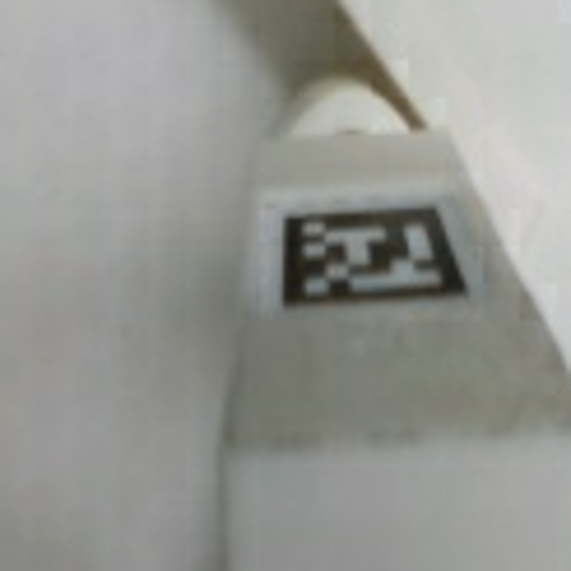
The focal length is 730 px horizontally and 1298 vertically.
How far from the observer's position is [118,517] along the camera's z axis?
0.16 m

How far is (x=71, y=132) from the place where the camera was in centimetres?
15.1

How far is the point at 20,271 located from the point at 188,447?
39 millimetres

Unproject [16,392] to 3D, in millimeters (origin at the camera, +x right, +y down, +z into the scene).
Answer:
(-56, 13, 158)

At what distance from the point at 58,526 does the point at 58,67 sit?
0.180ft

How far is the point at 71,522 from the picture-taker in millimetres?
161

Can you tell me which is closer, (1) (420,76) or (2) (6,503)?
(1) (420,76)

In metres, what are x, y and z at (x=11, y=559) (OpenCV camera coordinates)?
(-0.059, 0.033, 0.162)

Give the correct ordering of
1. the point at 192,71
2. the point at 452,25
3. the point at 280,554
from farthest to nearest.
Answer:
the point at 192,71, the point at 452,25, the point at 280,554

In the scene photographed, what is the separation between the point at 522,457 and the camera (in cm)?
6.0

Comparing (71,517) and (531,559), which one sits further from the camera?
(71,517)

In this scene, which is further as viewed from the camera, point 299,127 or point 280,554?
point 299,127

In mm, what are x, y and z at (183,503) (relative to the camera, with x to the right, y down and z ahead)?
(-22, 27, 161)

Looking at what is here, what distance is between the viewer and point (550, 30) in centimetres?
12.4

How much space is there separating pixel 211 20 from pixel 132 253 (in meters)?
0.03

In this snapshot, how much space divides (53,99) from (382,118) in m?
0.07

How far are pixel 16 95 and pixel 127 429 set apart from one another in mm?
44

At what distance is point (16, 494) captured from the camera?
0.16m

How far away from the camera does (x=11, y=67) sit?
0.15 m

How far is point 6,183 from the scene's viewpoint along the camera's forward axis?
0.15 m

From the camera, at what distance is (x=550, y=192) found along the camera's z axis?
5.03 inches

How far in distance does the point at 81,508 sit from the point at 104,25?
0.189 ft

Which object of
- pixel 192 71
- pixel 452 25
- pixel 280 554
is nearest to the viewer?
pixel 280 554
